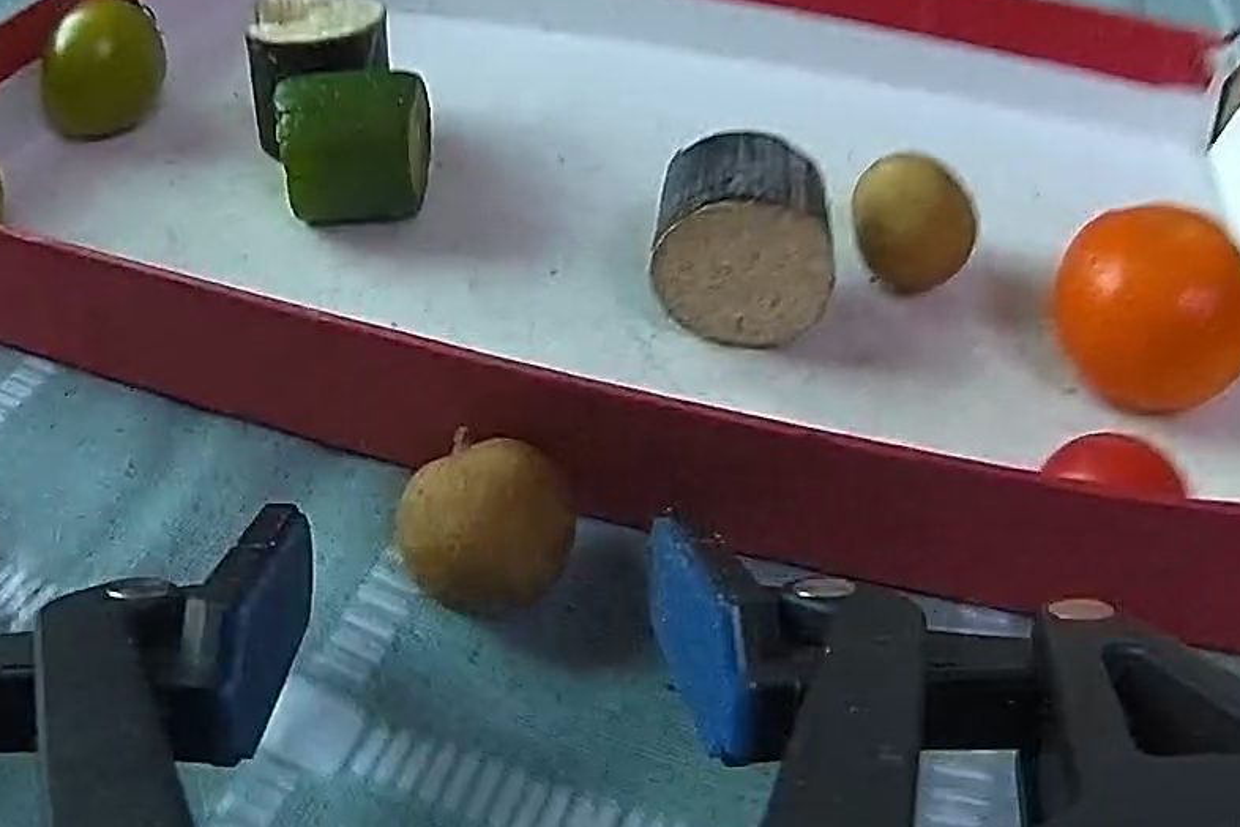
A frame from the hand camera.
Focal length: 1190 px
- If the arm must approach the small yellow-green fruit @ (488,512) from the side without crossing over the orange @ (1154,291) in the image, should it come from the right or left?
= left
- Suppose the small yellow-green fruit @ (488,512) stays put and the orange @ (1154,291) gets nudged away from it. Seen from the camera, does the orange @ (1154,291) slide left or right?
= right
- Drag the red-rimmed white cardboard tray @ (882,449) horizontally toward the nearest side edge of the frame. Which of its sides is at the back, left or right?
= left
